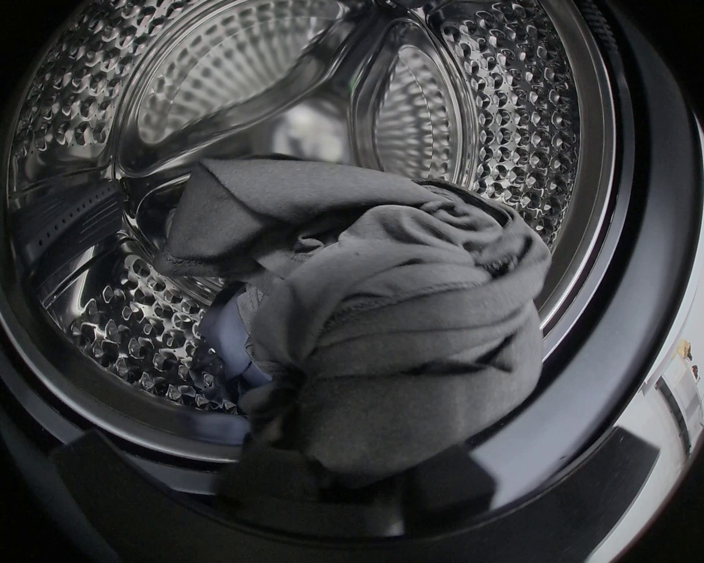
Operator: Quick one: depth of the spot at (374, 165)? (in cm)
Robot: 20.4
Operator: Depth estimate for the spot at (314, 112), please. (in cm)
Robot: 15.0
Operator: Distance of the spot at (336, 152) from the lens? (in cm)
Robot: 17.9
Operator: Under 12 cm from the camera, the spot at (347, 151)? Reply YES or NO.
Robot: NO.
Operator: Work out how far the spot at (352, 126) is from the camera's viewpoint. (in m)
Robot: 0.165
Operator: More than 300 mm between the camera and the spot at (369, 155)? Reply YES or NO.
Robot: NO.
